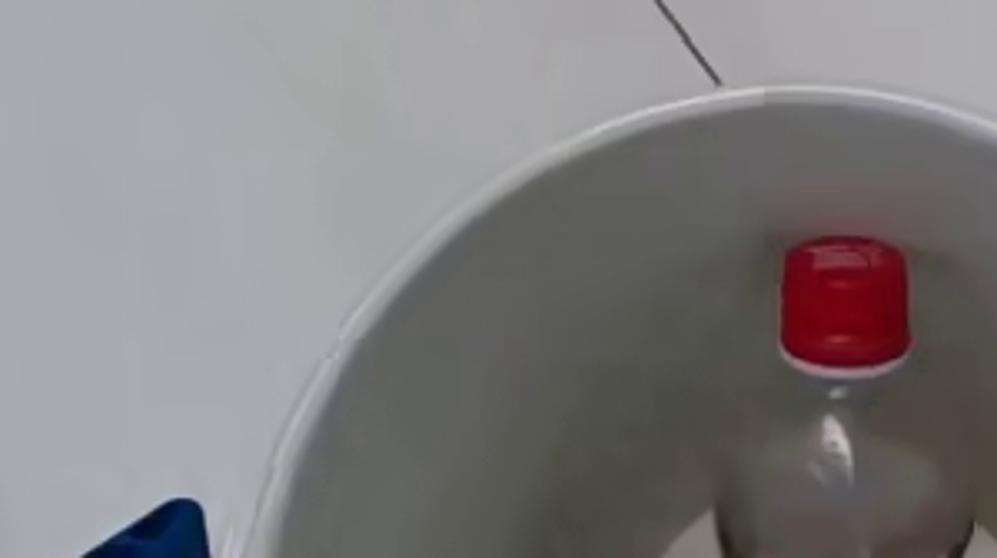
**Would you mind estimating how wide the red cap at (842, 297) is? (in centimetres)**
about 3.0 centimetres

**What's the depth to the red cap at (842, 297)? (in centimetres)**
about 31.5 centimetres

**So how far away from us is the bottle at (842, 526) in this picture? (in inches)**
about 12.2 inches

